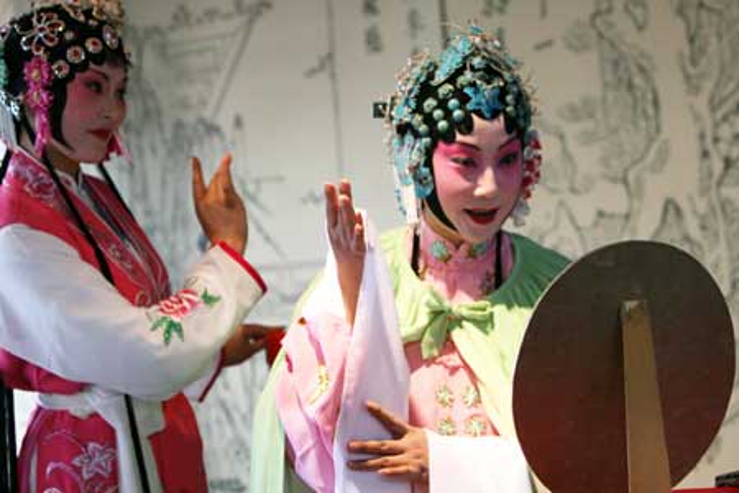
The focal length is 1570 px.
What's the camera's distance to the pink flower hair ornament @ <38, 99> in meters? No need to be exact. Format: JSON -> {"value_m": 2.3}
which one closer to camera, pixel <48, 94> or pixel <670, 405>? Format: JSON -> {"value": "pixel <670, 405>"}
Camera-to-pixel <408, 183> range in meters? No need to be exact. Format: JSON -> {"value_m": 2.2}
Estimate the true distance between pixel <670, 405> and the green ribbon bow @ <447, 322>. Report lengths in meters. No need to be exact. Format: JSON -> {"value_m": 0.4}
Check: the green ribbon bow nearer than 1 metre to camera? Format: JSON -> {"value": false}
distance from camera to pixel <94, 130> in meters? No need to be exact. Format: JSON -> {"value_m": 2.4}
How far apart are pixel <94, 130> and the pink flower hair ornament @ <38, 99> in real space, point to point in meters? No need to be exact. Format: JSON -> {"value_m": 0.1}
